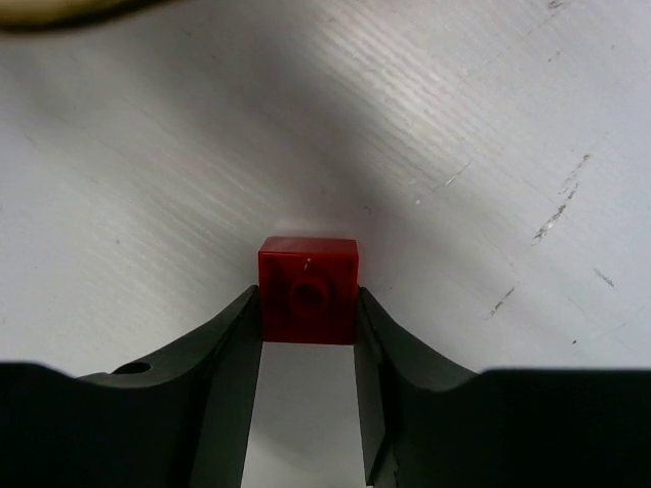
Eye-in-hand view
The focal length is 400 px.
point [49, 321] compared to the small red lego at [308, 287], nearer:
The small red lego at [308, 287].
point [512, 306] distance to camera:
0.152 metres.
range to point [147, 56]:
0.131 metres.
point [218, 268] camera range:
0.151 metres.
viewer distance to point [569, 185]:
0.139 metres.
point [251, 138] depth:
0.138 metres.
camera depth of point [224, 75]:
0.132 metres.
